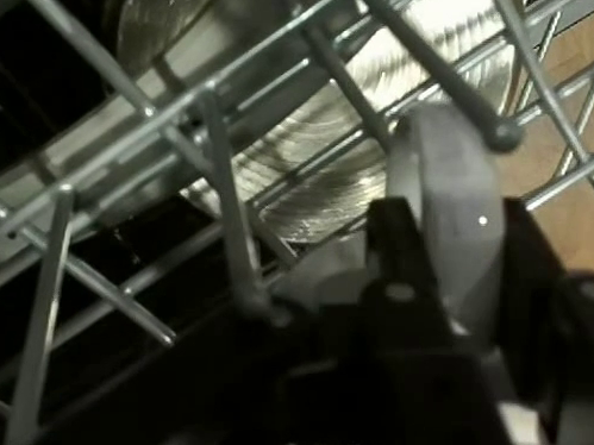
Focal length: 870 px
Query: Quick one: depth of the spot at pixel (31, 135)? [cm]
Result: 60.8cm
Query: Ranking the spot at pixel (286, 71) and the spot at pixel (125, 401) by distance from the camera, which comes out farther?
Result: the spot at pixel (286, 71)
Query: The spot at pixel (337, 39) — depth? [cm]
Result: 20.2cm
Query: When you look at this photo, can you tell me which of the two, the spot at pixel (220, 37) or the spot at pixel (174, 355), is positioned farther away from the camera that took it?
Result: the spot at pixel (220, 37)
